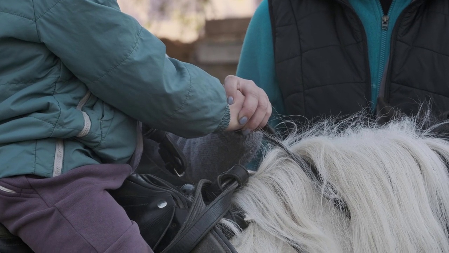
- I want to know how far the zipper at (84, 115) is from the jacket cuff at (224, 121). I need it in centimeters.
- I get 24.9 cm.
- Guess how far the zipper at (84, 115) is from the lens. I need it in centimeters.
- It's roughly 114.7 cm from the lens.
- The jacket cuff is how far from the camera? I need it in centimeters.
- I'd say 123.3 cm.
